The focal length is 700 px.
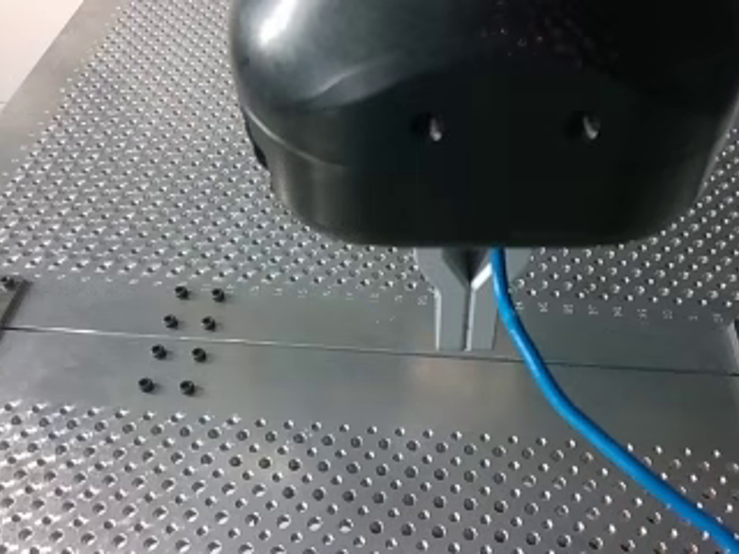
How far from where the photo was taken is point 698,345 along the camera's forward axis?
1.756 ft

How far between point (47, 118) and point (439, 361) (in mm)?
497

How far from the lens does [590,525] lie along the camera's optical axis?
443mm

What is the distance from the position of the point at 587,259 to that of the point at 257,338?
28.8cm

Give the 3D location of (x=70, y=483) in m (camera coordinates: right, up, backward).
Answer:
(-0.198, -0.137, -0.477)

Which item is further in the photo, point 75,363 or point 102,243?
point 102,243

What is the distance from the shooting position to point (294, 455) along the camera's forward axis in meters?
0.48

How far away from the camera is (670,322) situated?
1.809 ft

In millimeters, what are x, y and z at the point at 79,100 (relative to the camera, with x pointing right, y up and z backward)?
(-306, 187, -774)

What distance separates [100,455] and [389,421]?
0.20m

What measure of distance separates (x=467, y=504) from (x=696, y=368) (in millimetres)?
211

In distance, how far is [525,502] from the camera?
0.46 m

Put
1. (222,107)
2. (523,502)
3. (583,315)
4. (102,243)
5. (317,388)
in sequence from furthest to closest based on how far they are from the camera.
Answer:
(222,107) → (102,243) → (583,315) → (317,388) → (523,502)

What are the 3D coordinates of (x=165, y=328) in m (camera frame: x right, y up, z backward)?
(-0.160, -0.041, -0.563)

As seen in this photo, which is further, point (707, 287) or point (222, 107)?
point (222, 107)

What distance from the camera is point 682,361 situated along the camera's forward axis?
52.6 cm

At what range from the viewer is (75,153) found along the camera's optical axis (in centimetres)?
71.3

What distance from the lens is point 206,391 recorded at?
52.1 centimetres

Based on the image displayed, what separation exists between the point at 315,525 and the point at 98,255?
31.2 cm

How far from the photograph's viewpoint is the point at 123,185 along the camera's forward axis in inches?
26.76

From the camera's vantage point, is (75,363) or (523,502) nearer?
(523,502)

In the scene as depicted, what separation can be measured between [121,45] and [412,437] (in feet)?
2.01

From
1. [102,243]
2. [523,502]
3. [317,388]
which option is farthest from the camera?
[102,243]
